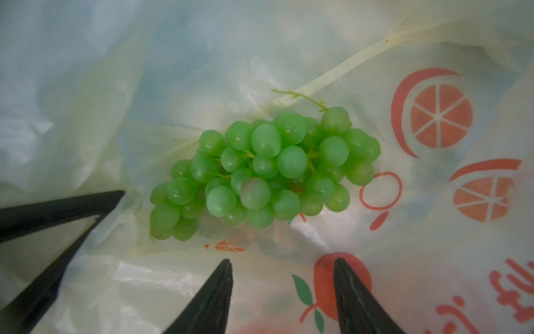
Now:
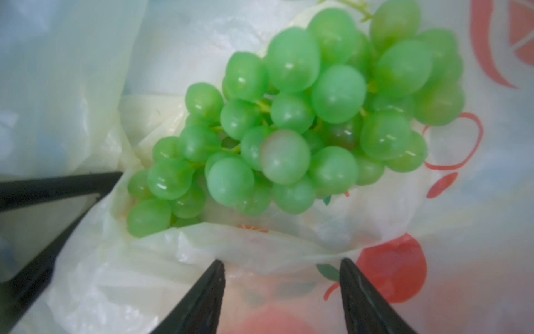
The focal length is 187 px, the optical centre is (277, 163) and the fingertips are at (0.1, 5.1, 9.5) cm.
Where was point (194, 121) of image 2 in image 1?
[203, 154]
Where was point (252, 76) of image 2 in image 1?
[244, 138]
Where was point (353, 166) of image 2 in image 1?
[297, 204]
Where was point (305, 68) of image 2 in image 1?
[272, 147]
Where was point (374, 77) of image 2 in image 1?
[319, 150]
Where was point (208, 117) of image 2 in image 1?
[213, 153]
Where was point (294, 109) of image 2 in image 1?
[266, 164]
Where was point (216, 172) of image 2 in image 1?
[213, 195]
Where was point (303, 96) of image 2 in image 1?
[272, 159]
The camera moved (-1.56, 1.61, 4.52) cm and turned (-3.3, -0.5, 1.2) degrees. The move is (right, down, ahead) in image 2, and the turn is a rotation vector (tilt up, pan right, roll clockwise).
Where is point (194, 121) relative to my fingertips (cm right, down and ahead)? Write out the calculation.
Match in image 1: (203, 154)
Lens distortion: small, but non-square pixels can throw off triangulation
Estimated depth ~ 10.1 cm
Right of the camera ~ -4.5 cm
Down from the camera ~ -2.1 cm
Offset = (right, down, depth) - fingertips = (-4.5, -2.1, 10.1) - (0.1, 5.1, 9.5) = (-4.6, -7.2, 0.6) cm
Between the fingers? no
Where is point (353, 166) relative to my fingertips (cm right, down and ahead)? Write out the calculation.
Match in image 1: (297, 204)
Lens distortion: small
Without the rotation = (297, 204) rotated by (3.3, 0.5, -1.2) degrees = (299, 192)
Parallax in x = 299 - 353 = -54 px
Pixels from centre = 299 - 277 = 22 px
Depth = (focal length * move right - pixels from centre * move ahead) / parallax = (187 * (-1.56) - 22 * 4.52) / (-54) = (-291.72 - 99.44) / (-54) = -391.16 / (-54) = 7.2 cm
Right of the camera = (x - centre x) * depth / focal length = (353 - 277) * 7.2 / 187 = 2.9 cm
Down from the camera = (y - centre y) * depth / focal length = (166 - 163) * 7.2 / 187 = 0.1 cm
Offset = (right, down, depth) - fingertips = (2.9, 0.1, 7.2) - (0.1, 5.1, 9.5) = (2.8, -5.0, -2.3) cm
Between the fingers? no
